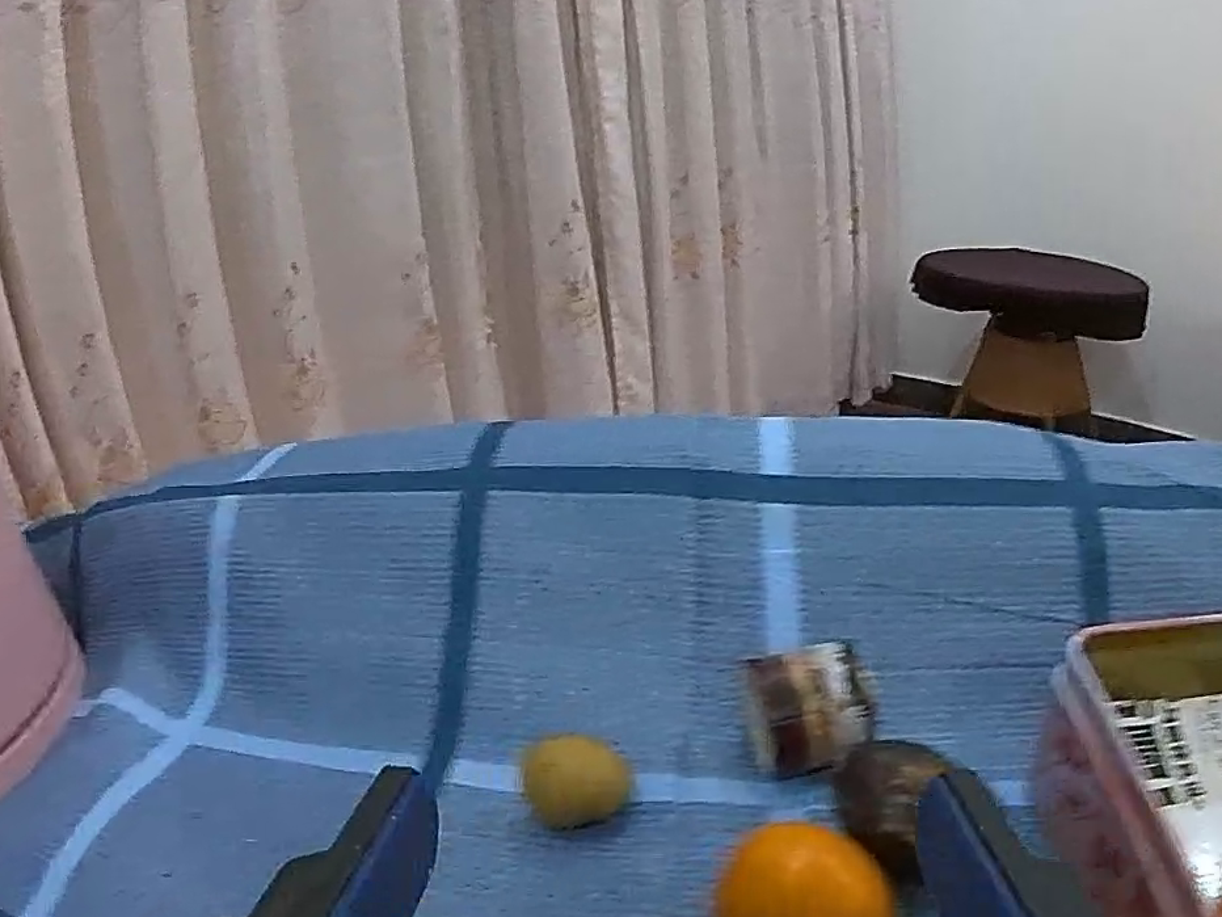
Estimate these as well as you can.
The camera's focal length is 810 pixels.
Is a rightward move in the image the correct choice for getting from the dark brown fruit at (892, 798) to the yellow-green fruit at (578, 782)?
No
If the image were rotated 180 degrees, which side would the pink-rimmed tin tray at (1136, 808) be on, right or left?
Left
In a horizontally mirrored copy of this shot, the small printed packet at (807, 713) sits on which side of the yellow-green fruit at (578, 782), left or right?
Left
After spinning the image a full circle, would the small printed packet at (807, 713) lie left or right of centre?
Right
